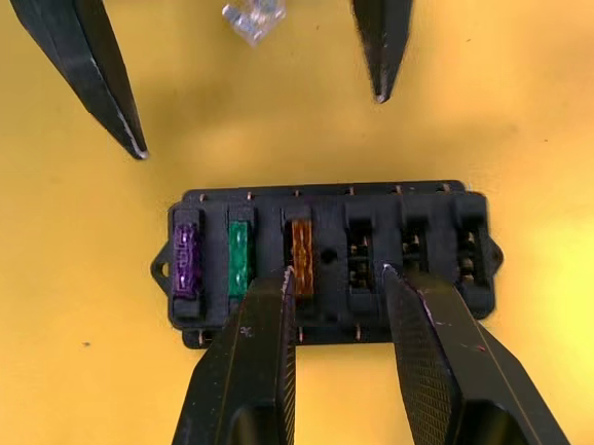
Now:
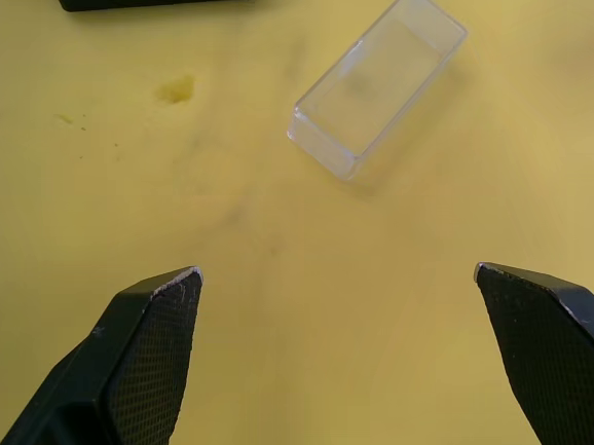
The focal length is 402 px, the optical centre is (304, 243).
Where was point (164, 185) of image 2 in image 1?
out of view
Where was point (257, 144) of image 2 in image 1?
out of view
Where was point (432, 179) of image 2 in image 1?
out of view
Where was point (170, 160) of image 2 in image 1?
out of view
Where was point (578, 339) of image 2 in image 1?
on the gripper
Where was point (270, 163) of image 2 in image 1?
out of view
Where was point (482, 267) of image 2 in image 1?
on the gripper
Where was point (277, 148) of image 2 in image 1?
out of view
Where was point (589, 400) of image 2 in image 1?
on the gripper
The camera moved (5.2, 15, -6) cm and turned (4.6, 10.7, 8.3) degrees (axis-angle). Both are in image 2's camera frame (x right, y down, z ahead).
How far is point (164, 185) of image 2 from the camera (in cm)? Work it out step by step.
Match in image 1: out of view, so can't triangulate
Depth by eye ≈ 16.4 cm
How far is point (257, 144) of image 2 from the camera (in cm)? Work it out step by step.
Match in image 1: out of view, so can't triangulate
Depth by eye ≈ 17.5 cm
